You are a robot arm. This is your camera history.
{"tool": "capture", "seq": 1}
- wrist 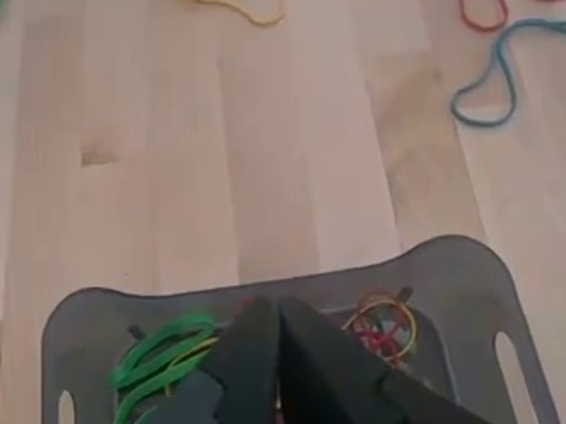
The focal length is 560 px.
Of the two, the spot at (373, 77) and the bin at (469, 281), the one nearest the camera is the bin at (469, 281).
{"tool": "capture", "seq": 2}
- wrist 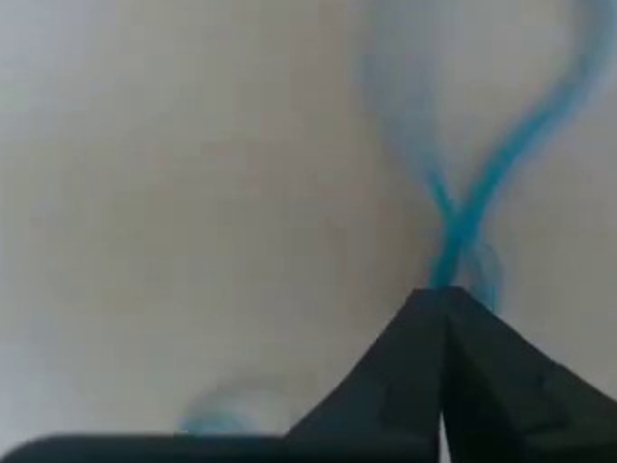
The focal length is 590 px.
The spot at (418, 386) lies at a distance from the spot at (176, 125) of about 2 inches.
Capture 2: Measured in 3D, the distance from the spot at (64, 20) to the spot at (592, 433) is 4 inches.
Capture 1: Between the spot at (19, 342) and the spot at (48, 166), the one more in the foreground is the spot at (19, 342).
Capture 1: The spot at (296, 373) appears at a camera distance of 3 inches.
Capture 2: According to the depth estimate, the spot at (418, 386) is 3 inches from the camera.
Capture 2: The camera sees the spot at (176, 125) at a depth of 4 inches.
